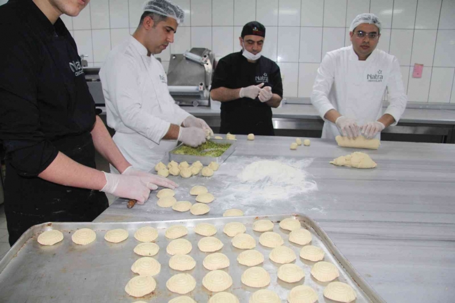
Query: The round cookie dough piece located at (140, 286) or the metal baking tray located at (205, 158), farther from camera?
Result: The metal baking tray.
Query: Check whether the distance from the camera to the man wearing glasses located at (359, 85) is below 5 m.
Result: Yes.
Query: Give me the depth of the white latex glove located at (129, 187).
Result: 1.56 m.
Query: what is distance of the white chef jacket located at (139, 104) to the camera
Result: 2.05 m.
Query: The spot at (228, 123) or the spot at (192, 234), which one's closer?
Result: The spot at (192, 234).
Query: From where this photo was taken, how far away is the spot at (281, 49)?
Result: 3.52 m.
